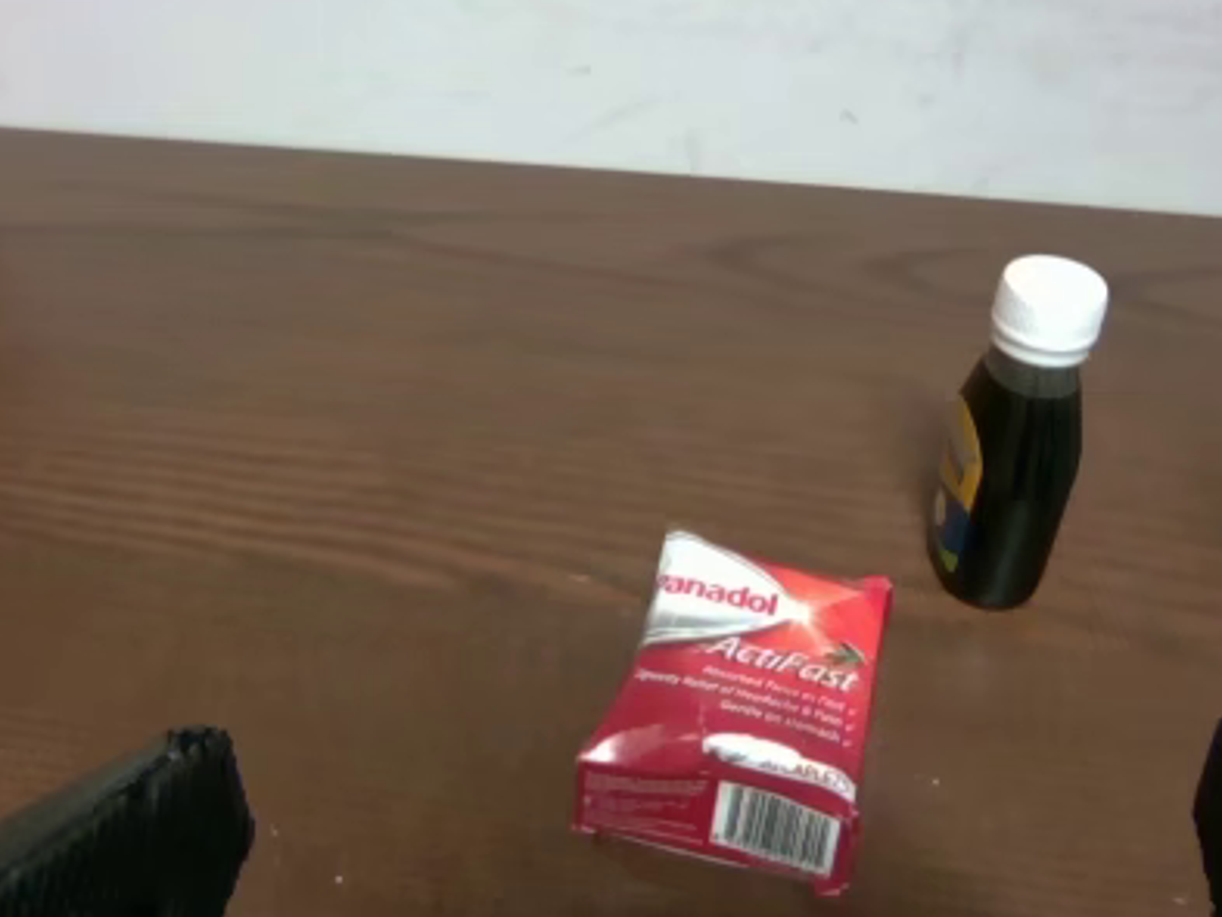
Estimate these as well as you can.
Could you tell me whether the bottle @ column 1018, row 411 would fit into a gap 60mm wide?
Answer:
Yes.
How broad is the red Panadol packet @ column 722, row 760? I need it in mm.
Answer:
61
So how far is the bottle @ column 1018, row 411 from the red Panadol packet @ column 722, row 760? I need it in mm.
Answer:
127
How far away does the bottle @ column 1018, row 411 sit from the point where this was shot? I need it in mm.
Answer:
285
